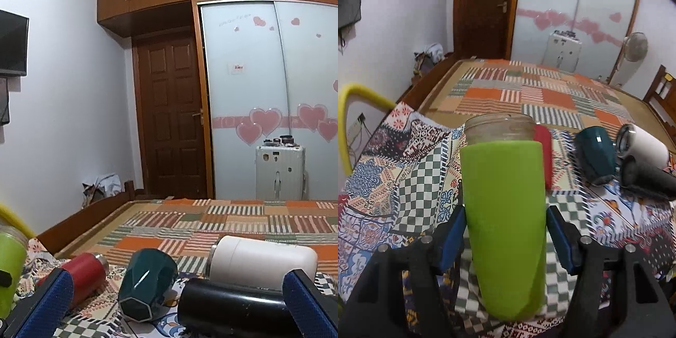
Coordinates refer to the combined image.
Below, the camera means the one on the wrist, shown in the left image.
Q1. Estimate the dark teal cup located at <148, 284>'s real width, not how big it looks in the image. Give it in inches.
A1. 2.4

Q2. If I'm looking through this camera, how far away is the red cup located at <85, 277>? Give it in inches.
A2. 12.8

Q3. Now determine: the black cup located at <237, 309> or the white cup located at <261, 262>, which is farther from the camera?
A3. white cup

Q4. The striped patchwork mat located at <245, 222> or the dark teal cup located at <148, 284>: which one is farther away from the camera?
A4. striped patchwork mat

